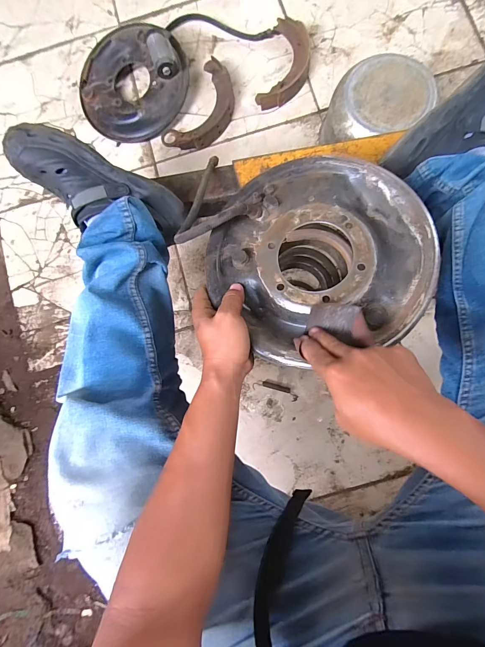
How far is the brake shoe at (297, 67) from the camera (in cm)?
73.8
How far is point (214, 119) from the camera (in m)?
0.721
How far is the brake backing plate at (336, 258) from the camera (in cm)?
38.4
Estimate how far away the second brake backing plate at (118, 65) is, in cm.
73.6
